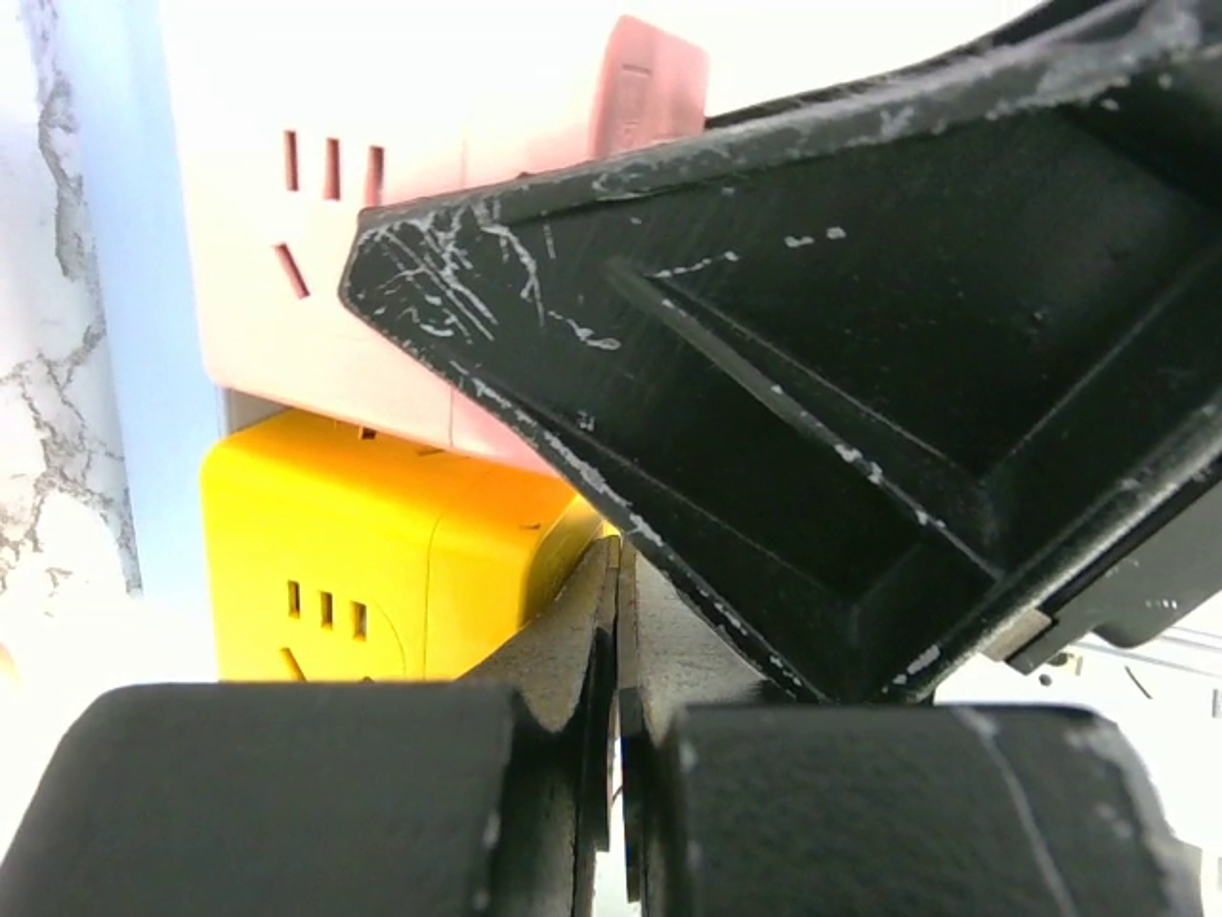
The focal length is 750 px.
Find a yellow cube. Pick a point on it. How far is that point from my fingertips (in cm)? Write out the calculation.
Where the fingertips would meet: pixel (613, 555), depth ~ 14.9 cm
Yellow cube: pixel (371, 554), depth ~ 11.1 cm
Ahead = object depth - fingertip depth = 11.1 - 14.9 = -3.8 cm
Right of the fingertips ~ -3.6 cm
Down from the fingertips ~ -0.5 cm
Straight-line distance = sqrt(ahead**2 + right**2 + down**2) = sqrt((-3.8)**2 + (-3.6)**2 + (-0.5)**2) = 5.3 cm
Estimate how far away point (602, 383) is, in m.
0.083
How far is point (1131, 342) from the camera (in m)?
0.066
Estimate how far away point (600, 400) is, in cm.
8.4
